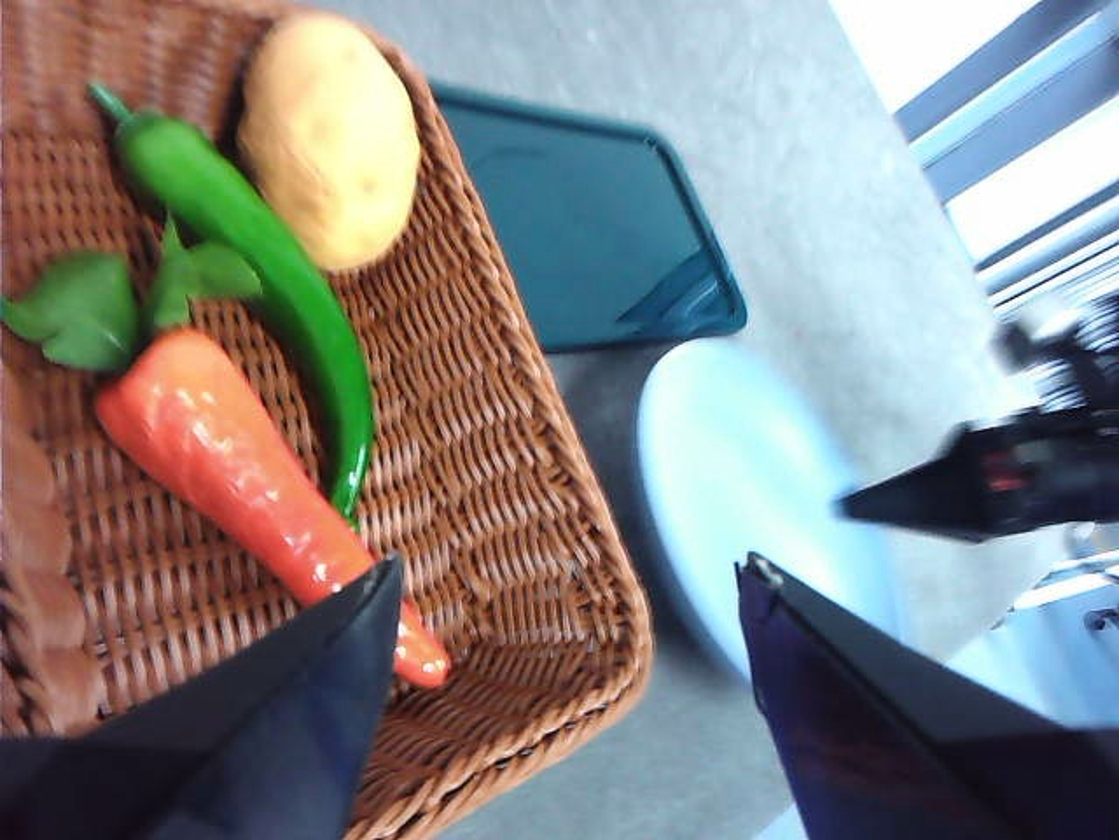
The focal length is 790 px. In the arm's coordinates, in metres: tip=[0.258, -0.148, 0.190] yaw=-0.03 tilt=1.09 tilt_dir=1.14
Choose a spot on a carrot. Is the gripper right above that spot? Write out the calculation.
Carrot: pixel (184, 412)
Going straight down, the gripper lands at: (578, 612)
Offset right in the image ≈ -0.049 m
Offset up in the image ≈ 0.090 m
Image right, in the arm's axes = (cos(yaw), sin(yaw)) = (cos(-0.03), sin(-0.03)) = (1.000, -0.030)
Image up, in the arm's axes = (-sin(yaw), cos(yaw)) = (0.030, 1.000)
Move = offset right × image right + offset up × image up = -0.049 × (1.000, -0.030) + 0.090 × (0.030, 1.000) = (-0.046, 0.091) m
Goal = tip + move = (0.258, -0.148) + (-0.046, 0.091) = (0.212, -0.057) m
Length of the move = √((-0.046)² + 0.091²) = 0.102 m
Lined up (within 0.02 m)? 0.102 ≥ 0.02, so no
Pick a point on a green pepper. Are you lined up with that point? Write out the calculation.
Green pepper: pixel (168, 158)
Going straight down, the gripper lands at: (578, 612)
Offset right in the image ≈ -0.077 m
Offset up in the image ≈ 0.182 m
Image right, in the arm's axes = (cos(yaw), sin(yaw)) = (cos(-0.03), sin(-0.03)) = (1.000, -0.030)
Image up, in the arm's axes = (-sin(yaw), cos(yaw)) = (0.030, 1.000)
Move = offset right × image right + offset up × image up = -0.077 × (1.000, -0.030) + 0.182 × (0.030, 1.000) = (-0.072, 0.184) m
Goal = tip + move = (0.258, -0.148) + (-0.072, 0.184) = (0.186, 0.036) m
Length of the move = √((-0.072)² + 0.184²) = 0.198 m
Lined up (within 0.02 m)? 0.198 ≥ 0.02, so no
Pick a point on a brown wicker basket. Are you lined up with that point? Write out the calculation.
Brown wicker basket: pixel (483, 490)
Going straight down, the gripper lands at: (578, 612)
Offset right in the image ≈ 0.063 m (as if seen from straight overhead; perspective puts the point's pixel left of the landing spot)
Offset up in the image ≈ 0.108 m
Image right, in the arm's axes = (cos(yaw), sin(yaw)) = (cos(-0.03), sin(-0.03)) = (1.000, -0.030)
Image up, in the arm's axes = (-sin(yaw), cos(yaw)) = (0.030, 1.000)
Move = offset right × image right + offset up × image up = 0.063 × (1.000, -0.030) + 0.108 × (0.030, 1.000) = (0.066, 0.106) m
Goal = tip + move = (0.258, -0.148) + (0.066, 0.106) = (0.324, -0.042) m
Length of the move = √(0.066² + 0.106²) = 0.125 m
Lined up (within 0.02 m)? 0.125 ≥ 0.02, so no
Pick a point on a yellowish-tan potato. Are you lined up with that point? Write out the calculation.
Yellowish-tan potato: pixel (327, 140)
Going straight down, the gripper lands at: (578, 612)
Offset right in the image ≈ -0.035 m
Offset up in the image ≈ 0.197 m
Image right, in the arm's axes = (cos(yaw), sin(yaw)) = (cos(-0.03), sin(-0.03)) = (1.000, -0.030)
Image up, in the arm's axes = (-sin(yaw), cos(yaw)) = (0.030, 1.000)
Move = offset right × image right + offset up × image up = -0.035 × (1.000, -0.030) + 0.197 × (0.030, 1.000) = (-0.029, 0.198) m
Goal = tip + move = (0.258, -0.148) + (-0.029, 0.198) = (0.229, 0.050) m
Length of the move = √((-0.029)² + 0.198²) = 0.200 m
Lined up (within 0.02 m)? 0.200 ≥ 0.02, so no
